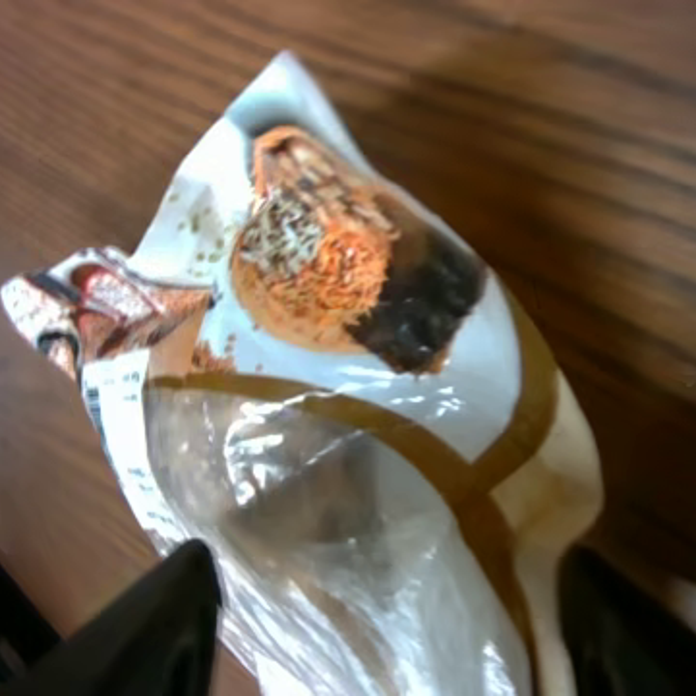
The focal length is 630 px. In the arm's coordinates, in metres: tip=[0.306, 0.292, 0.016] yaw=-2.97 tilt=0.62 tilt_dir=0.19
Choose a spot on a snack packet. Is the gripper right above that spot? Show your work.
Snack packet: at (304, 354)
Going straight down, the gripper lands at: (403, 575)
Gap right in the image ≈ -0.020 m
Gap up in the image ≈ 0.031 m
Image right, in the arm's axes = (cos(yaw), sin(yaw)) = (cos(-2.97), sin(-2.97)) = (-0.985, -0.171)
Image up, in the arm's axes = (-sin(yaw), cos(yaw)) = (0.171, -0.985)
Move = gap right * image right + gap up * image up = -0.020 * (-0.985, -0.171) + 0.031 * (0.171, -0.985) = (0.025, -0.027) m
Target = tip + move = (0.306, 0.292) + (0.025, -0.027) = (0.331, 0.265) m
Distance to move = sqrt(0.025^2 + (-0.027)^2) = 0.037 m
Lined up (within 0.02 m)? 0.037 >= 0.02, so no
